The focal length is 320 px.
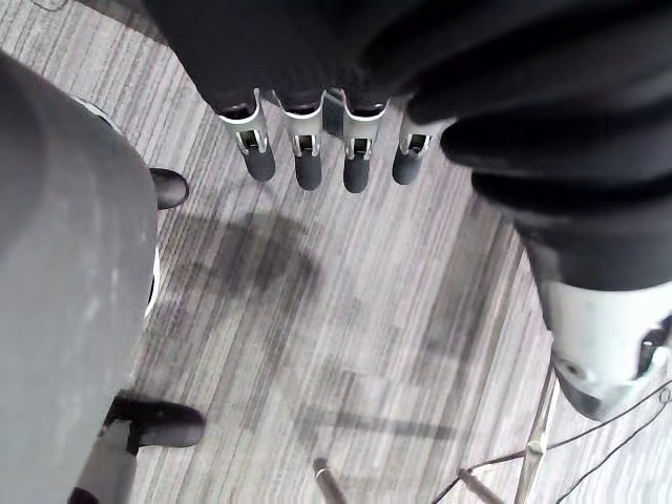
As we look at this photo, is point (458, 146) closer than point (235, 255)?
Yes

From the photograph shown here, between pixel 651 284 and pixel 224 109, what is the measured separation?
132mm

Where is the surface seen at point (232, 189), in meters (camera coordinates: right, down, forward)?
(-0.202, -0.129, 0.574)

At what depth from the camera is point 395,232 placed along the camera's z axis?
27.35 inches

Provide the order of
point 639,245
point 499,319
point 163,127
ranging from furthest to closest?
point 499,319
point 163,127
point 639,245

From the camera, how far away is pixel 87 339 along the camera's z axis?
120 millimetres

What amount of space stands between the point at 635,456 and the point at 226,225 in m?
1.469

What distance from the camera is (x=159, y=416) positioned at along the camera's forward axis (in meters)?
0.522

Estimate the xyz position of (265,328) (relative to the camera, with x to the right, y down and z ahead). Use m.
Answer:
(-0.153, 0.127, 0.611)

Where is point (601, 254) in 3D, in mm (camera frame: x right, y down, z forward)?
(59, -2, 74)

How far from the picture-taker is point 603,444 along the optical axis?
98.9cm

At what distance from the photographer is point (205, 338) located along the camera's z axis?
1.884ft

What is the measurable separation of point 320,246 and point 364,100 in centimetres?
52.9

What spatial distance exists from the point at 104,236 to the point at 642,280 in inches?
6.81

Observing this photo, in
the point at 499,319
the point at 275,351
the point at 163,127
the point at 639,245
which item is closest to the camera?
the point at 639,245

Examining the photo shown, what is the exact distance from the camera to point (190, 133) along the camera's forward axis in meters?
0.542

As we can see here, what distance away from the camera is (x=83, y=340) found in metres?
0.118

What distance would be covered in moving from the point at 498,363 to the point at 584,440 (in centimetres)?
43.6

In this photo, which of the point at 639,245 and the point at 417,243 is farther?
the point at 417,243

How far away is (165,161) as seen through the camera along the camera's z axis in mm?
532

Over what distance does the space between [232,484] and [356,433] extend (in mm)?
258

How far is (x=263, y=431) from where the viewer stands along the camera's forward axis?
62.0cm

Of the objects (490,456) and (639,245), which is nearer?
(639,245)
